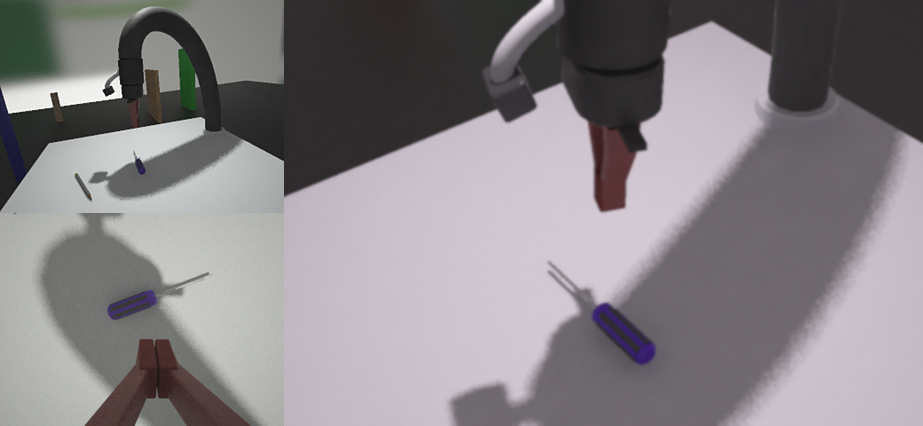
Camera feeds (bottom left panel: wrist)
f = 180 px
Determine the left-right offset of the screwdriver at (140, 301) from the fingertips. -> left: 0.7 cm
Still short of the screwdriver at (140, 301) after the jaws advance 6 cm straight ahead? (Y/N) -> Y
